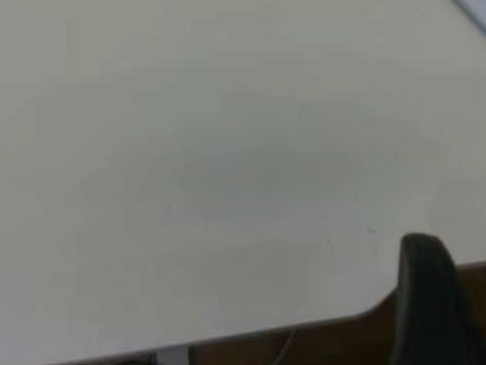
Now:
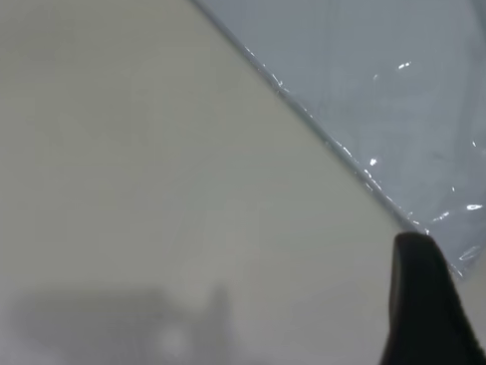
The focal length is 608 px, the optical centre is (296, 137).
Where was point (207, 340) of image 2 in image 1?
[342, 135]
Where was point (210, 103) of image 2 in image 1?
out of view
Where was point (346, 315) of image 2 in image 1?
[466, 138]
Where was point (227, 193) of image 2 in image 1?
[372, 35]
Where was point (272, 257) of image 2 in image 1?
[404, 85]
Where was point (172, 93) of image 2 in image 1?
out of view
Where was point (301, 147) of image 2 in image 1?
[439, 9]
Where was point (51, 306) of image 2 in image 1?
[228, 91]
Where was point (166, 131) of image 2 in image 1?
out of view
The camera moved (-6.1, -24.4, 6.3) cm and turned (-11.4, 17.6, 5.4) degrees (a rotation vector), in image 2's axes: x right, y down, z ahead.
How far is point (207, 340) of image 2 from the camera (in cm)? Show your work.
Match in image 1: (342, 135)
Lens distortion: small
Without the rotation = (342, 135) rotated by (11.4, -17.6, -5.4) degrees = (145, 15)
Parallax in y = 15 - 340 = -325 px
Pixels from centre = 15 - 137 = -122 px
Depth = (focal length * move down - pixels from centre * move ahead) / parallax = (608 * (-24.4) - (-122) * 6.3) / (-325) = (-14835.2 - (-768.6)) / (-325) = -14066.6 / (-325) = 43.3 cm
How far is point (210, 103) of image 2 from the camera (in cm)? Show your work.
Match in image 1: out of view, so can't triangulate
Depth by eye: about 47.6 cm
